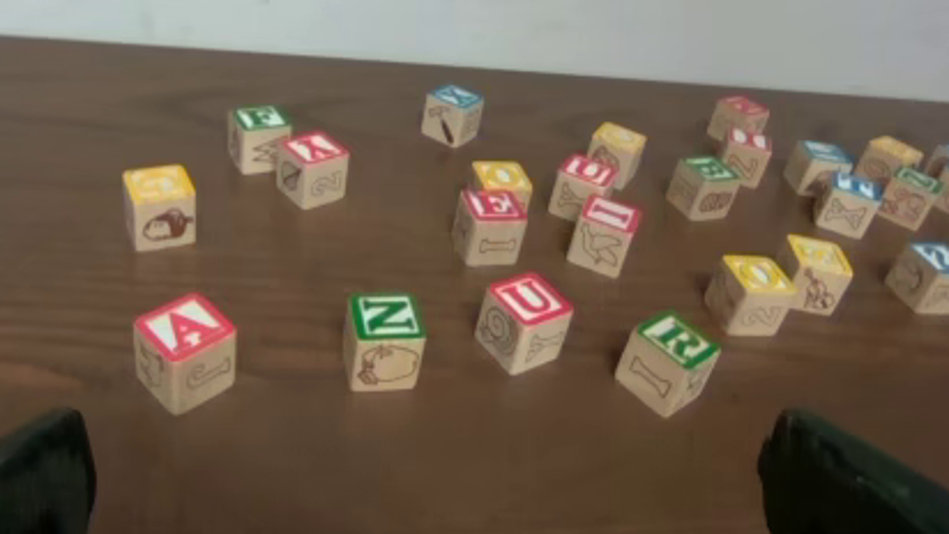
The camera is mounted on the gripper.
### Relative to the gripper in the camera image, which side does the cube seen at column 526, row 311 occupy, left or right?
right

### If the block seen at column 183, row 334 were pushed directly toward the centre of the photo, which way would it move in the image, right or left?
right

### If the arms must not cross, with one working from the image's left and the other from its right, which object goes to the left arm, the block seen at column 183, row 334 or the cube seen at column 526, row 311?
the block

